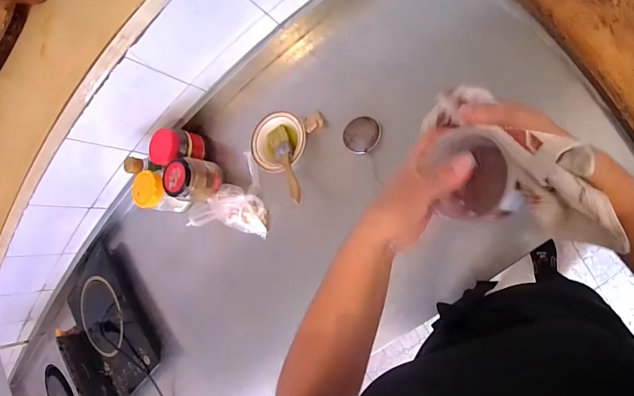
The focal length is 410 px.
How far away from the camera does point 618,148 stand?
52.6cm

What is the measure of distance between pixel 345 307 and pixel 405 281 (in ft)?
1.097

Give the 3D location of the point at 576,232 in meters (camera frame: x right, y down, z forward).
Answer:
(0.249, 0.030, 0.337)

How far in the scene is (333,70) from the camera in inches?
29.47

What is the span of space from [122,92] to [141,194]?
247 mm

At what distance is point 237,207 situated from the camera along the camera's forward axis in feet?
2.483

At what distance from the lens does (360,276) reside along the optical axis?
370 mm

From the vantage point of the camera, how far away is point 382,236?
36.0cm

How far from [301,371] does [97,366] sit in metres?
0.935

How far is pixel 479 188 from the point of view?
1.335ft

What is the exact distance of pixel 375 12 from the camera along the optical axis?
720mm

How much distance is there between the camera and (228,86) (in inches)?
32.07

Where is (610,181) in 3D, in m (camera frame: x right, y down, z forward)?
(0.258, -0.021, 0.295)

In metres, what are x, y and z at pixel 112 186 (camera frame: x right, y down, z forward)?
(-0.488, -0.037, 0.881)

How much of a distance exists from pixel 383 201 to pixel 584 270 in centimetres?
119.5

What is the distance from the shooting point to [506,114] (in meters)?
0.330
